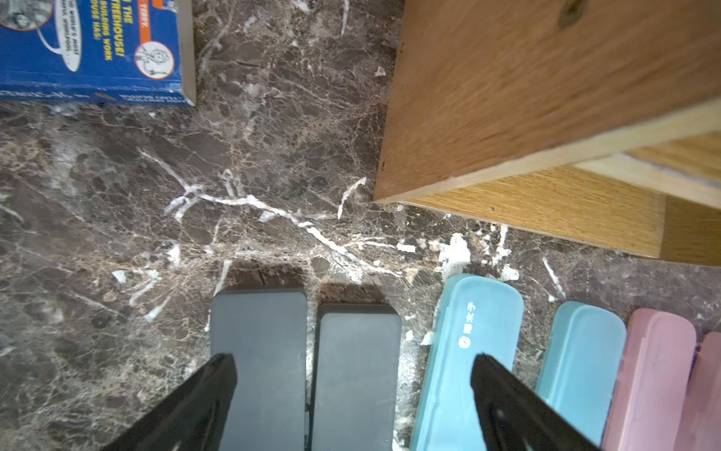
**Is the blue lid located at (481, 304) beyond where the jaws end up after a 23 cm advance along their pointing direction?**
nope

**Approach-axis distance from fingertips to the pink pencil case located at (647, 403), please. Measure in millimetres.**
101 mm

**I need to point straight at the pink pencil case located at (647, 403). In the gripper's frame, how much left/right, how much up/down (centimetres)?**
right: 32 cm, then down: 20 cm

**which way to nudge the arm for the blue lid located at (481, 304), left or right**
right

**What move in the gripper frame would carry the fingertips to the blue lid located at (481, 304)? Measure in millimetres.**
right: 117 mm, then down: 74 mm, then forward: 109 mm

